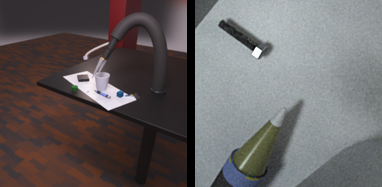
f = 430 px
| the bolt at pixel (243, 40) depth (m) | 0.186 |
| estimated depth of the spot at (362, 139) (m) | 0.182 |
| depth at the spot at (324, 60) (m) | 0.179 |
